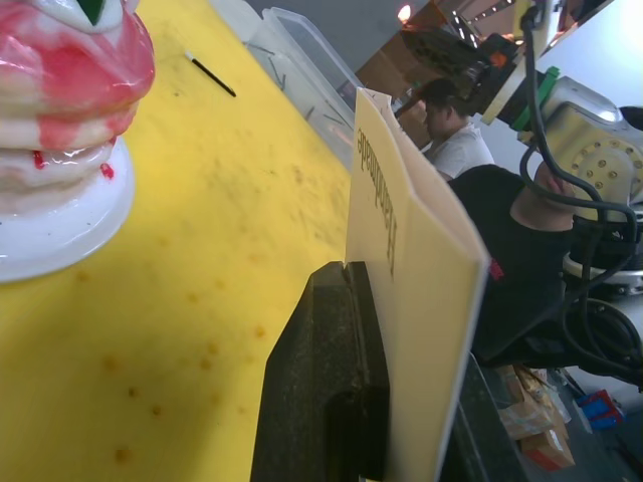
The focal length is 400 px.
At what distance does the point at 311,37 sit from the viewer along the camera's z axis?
1.589 feet

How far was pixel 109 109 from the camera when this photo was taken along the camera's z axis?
0.385 ft

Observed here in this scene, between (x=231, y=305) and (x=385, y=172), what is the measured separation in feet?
0.46

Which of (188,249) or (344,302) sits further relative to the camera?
(188,249)

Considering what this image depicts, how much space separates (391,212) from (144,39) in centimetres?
12.2

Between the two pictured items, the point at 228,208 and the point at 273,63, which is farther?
the point at 273,63

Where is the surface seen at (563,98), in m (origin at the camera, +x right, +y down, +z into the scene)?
(0.171, -0.102, 0.287)

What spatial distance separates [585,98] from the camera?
285 millimetres

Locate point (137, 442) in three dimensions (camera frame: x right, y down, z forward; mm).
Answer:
(-59, 63, 124)

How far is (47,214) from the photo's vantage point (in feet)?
0.44

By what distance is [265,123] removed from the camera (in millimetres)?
338

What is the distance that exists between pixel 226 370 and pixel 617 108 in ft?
1.03

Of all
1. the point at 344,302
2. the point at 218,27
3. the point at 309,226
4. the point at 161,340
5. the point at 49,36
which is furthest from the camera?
the point at 218,27

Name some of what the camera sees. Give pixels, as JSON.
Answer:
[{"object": "person", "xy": [454, 133]}]

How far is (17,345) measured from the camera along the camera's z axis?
0.12 meters

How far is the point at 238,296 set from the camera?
197mm

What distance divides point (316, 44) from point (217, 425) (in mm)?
462

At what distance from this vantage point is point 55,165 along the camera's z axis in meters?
0.12
